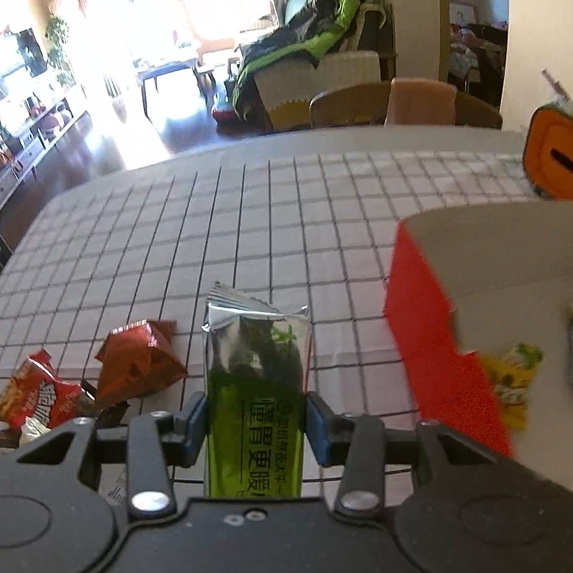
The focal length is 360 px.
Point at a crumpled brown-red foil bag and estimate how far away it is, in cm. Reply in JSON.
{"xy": [138, 357], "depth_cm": 26.3}
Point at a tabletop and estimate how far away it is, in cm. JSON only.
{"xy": [265, 221], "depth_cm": 42.4}
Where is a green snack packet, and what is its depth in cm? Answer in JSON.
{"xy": [256, 402], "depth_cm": 11.8}
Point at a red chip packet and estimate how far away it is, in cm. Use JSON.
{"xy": [36, 397], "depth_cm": 28.9}
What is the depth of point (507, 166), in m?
0.436
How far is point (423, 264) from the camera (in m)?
0.212
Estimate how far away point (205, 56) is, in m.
3.264
